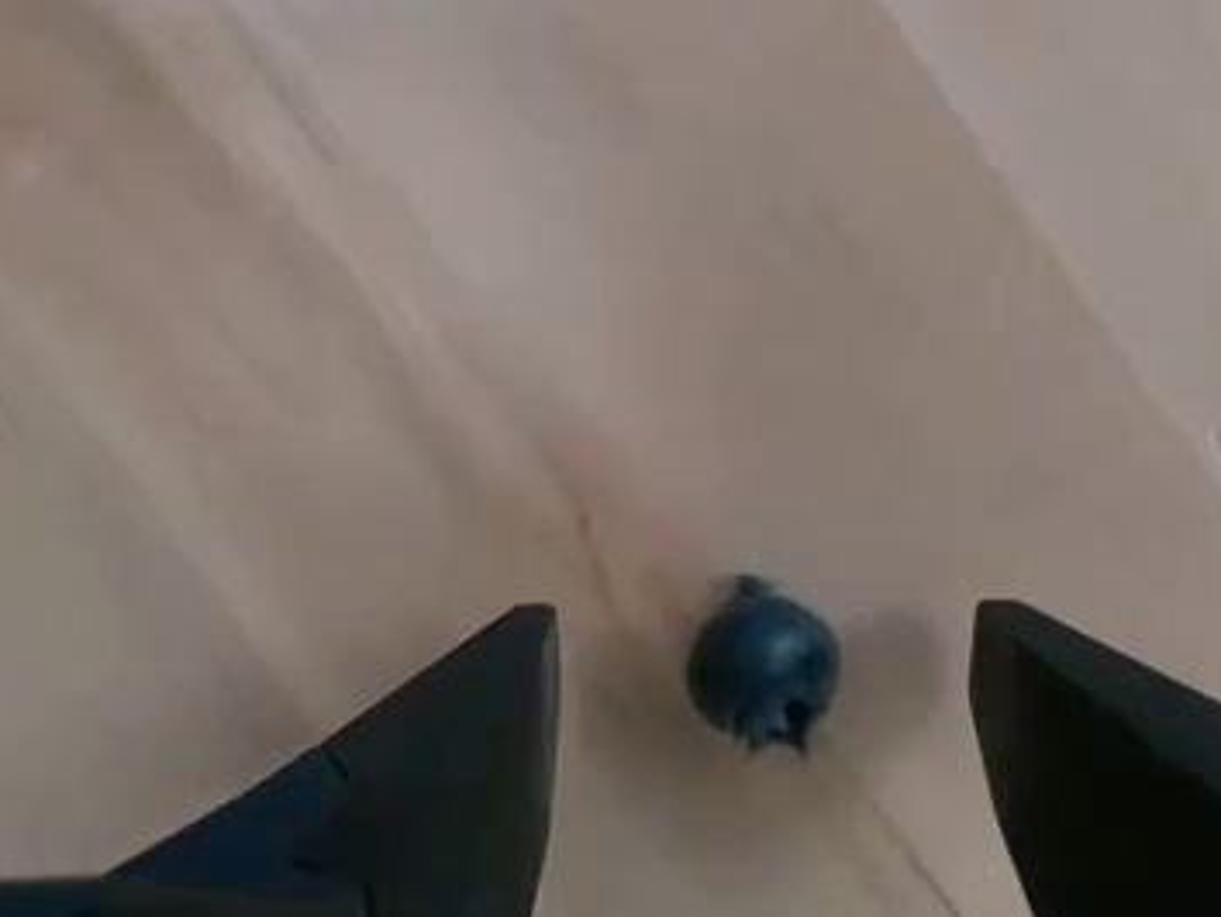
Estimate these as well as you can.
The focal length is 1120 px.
Question: How wide is the small dark berry, for grasping purposes? Use inches. Just the number.
Answer: 0.6

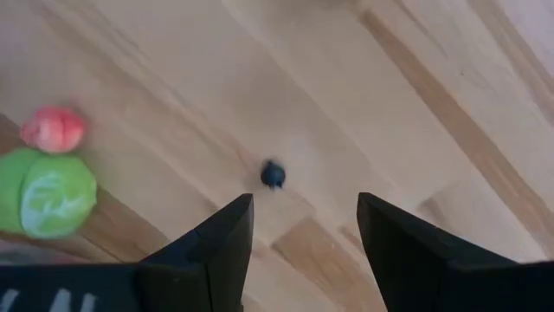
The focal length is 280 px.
Question: How wide is the tiny dark berry, for grasping purposes? Use inches. Just the number.
Answer: 0.6

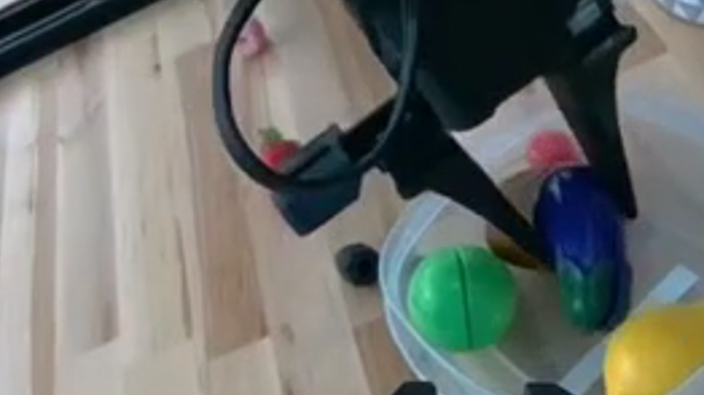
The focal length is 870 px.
Question: How wide is the bright green ball, for grasping purposes? Use inches. Just the number.
Answer: 1.9

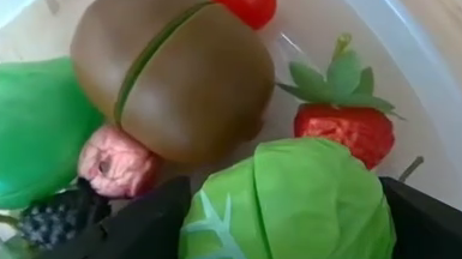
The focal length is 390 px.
Question: How wide is the brown kiwi, for grasping purposes? Use inches. Just the number.
Answer: 2.5

